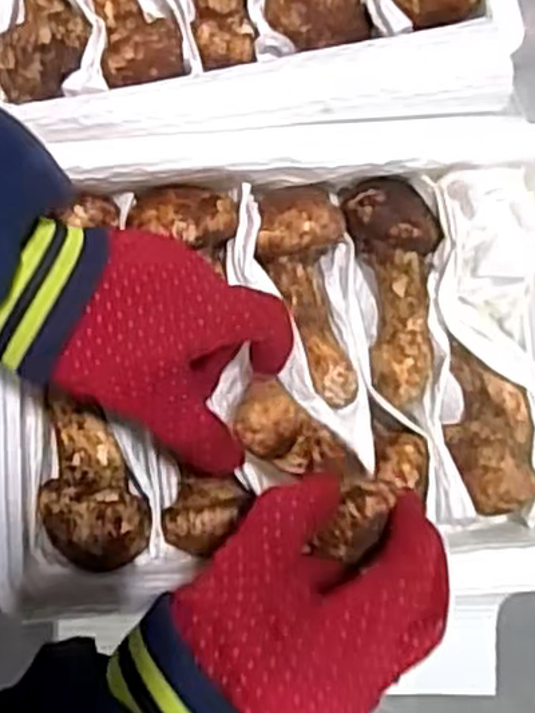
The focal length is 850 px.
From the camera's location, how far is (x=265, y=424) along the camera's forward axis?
389mm

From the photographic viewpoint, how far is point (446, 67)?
1.328 feet

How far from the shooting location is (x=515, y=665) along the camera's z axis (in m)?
0.55

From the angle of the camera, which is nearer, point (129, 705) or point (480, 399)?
point (129, 705)

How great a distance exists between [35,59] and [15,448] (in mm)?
196

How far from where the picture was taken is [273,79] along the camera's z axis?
40.4 cm

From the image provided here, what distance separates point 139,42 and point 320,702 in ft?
1.02

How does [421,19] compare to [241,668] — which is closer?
[241,668]

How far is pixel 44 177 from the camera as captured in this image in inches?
12.55

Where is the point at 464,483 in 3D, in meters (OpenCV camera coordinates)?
(0.099, 0.062, 0.440)

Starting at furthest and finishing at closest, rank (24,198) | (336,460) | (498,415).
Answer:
1. (498,415)
2. (336,460)
3. (24,198)

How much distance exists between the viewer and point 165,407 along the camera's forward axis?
1.206 feet

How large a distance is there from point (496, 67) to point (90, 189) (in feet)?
0.70

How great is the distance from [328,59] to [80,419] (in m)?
0.22

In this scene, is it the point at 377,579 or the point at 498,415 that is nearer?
the point at 377,579

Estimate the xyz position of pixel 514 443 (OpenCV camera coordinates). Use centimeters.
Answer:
(12.3, 4.2, 43.4)

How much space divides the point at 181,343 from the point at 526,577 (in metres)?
0.21

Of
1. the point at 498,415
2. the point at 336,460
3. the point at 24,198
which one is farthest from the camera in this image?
the point at 498,415

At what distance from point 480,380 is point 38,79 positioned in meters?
0.28

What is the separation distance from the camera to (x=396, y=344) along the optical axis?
45.0cm

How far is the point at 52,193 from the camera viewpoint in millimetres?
321

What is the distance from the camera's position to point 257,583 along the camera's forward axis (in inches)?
13.37

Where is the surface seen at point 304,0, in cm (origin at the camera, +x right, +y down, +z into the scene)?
(1.9, -18.3, 41.7)
